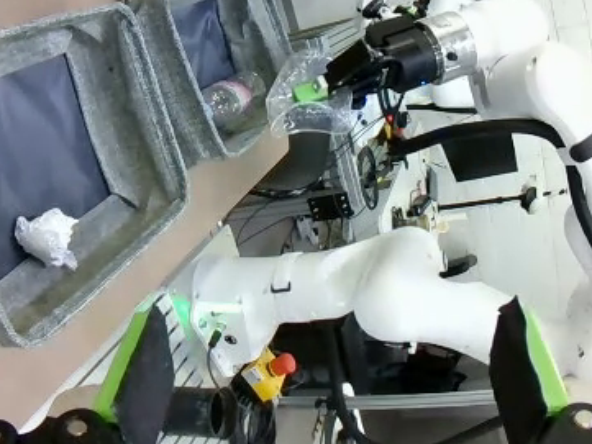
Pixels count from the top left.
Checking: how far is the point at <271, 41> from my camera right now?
87.2 centimeters
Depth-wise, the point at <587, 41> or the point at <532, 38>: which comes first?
The point at <532, 38>
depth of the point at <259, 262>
98.6 centimeters
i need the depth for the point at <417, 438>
347.1 centimeters
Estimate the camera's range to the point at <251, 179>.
92.9 centimeters
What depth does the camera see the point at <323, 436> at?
116.5 centimeters
